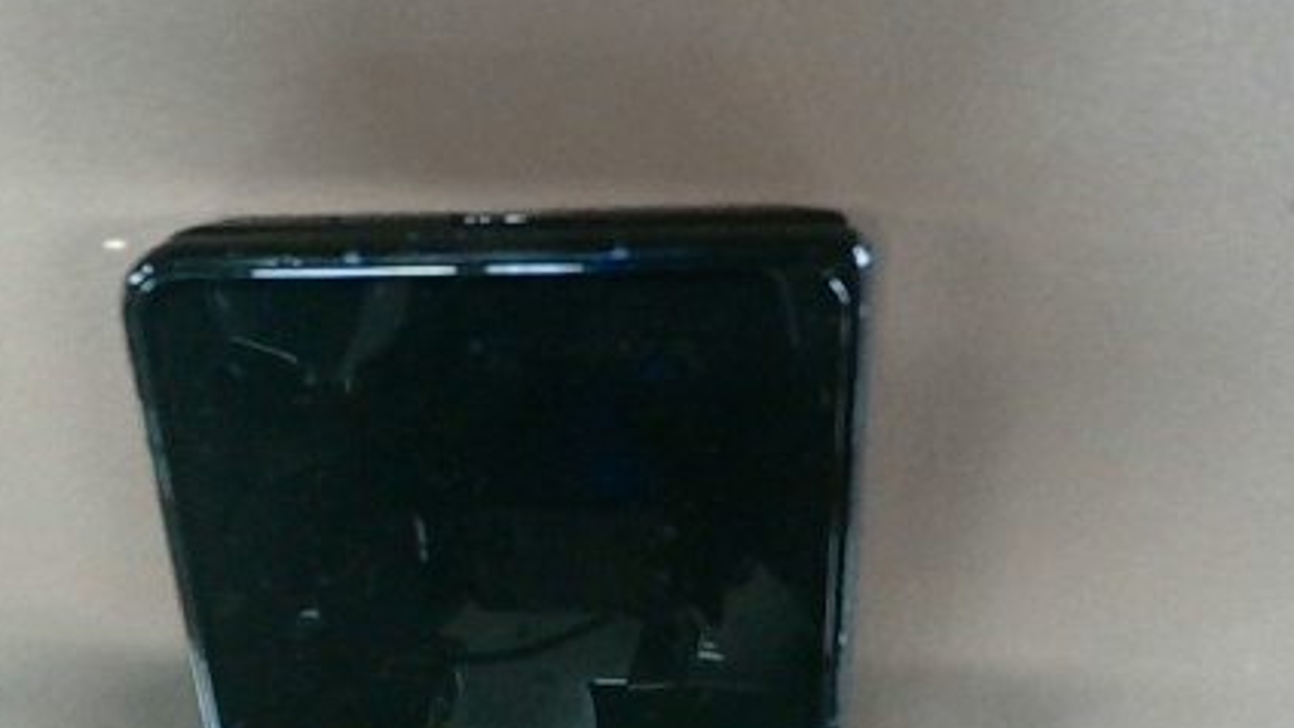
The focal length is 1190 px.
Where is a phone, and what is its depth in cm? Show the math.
Location: (509, 472)
Endpoints: (192, 664), (841, 655)
Apparent size = √((841 − 192)² + (664 − 655)²) = 649 px
Physical size ≈ 7.0 cm
Depth = focal length × physical size / apparent size = 1190 × 7.0 / 649 = 12.8 cm
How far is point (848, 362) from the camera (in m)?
0.111
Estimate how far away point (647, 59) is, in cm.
11.2
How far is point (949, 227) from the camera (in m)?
0.118
